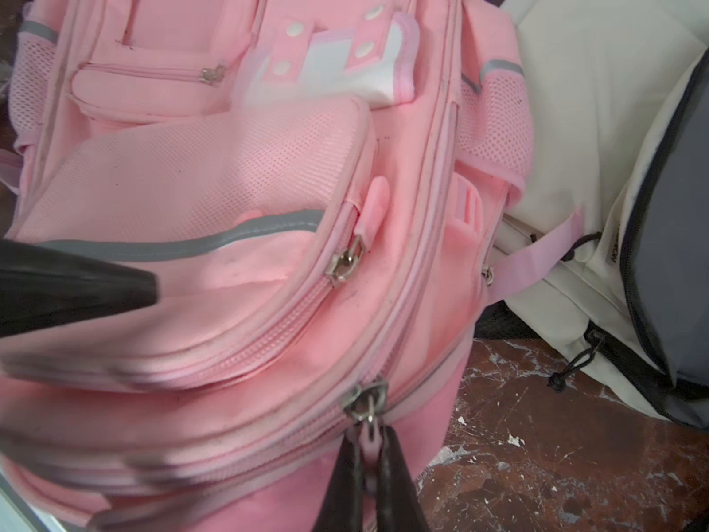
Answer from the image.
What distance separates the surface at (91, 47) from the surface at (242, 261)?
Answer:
20.7 cm.
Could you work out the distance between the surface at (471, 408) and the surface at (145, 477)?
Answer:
25.6 cm.
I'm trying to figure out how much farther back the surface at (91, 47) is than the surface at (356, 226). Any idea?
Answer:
9.8 cm.
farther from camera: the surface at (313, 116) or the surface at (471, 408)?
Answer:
The surface at (471, 408).
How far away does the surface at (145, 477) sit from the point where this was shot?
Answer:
8.3 cm.
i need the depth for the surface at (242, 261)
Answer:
10.4 cm.
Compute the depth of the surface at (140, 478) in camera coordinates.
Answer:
8.3 cm.
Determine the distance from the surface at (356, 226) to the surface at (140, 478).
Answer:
9.0 cm.
